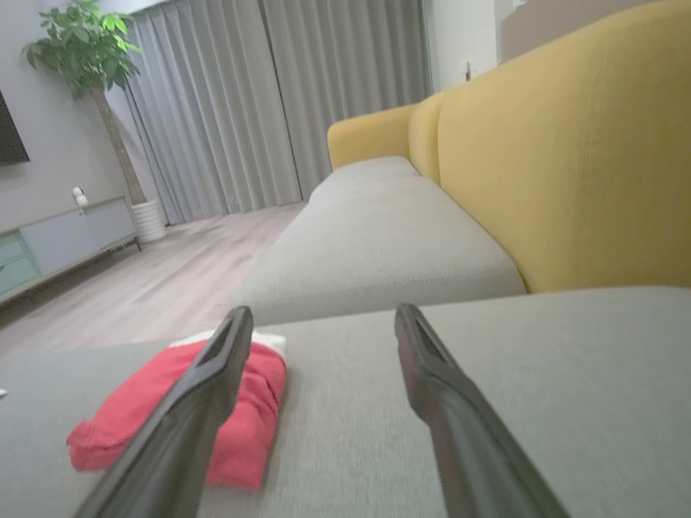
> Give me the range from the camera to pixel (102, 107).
around 3079 millimeters
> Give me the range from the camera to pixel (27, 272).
around 1977 millimeters
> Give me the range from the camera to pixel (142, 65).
around 3597 millimeters
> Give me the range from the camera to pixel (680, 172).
around 467 millimeters
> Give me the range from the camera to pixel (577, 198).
around 523 millimeters
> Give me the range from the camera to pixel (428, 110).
around 1694 millimeters
